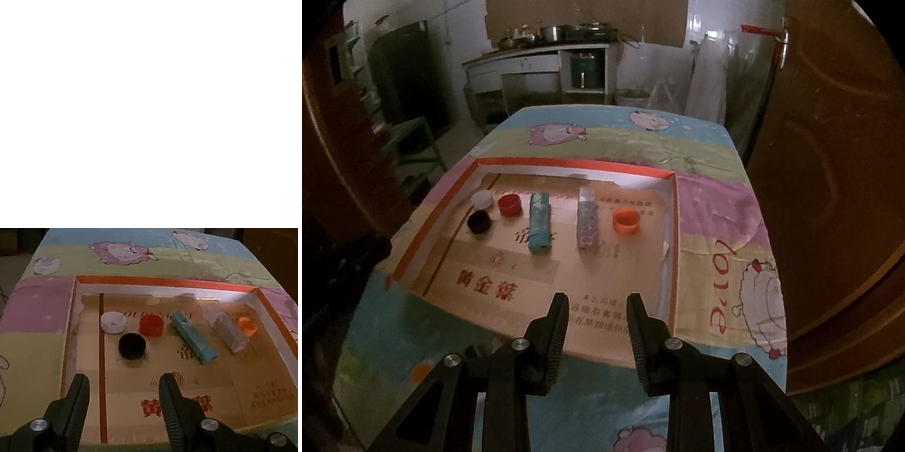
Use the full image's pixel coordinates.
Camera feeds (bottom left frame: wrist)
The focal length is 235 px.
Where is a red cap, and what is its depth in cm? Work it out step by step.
Position in the image: (152, 325)
Edges: (139, 324), (163, 326)
Apparent span = √((163 − 139)² + (326 − 324)²) = 24 px
Physical span ≈ 3.0 cm
Distance = focal length × physical span ÷ apparent span = 235 × 3.0 ÷ 24 = 29.4 cm
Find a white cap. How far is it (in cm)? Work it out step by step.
Position in the image: (114, 322)
Edges: (100, 323), (126, 323)
Apparent span = 126 − 100 = 26 px
Physical span ≈ 3.0 cm
Distance = focal length × physical span ÷ apparent span = 235 × 3.0 ÷ 26 = 27.1 cm
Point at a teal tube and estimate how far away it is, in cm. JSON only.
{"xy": [193, 341], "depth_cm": 26.9}
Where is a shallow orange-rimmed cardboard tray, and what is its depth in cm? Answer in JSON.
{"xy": [287, 346], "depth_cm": 27.7}
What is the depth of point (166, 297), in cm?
35.0
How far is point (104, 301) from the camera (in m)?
0.329
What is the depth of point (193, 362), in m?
0.262
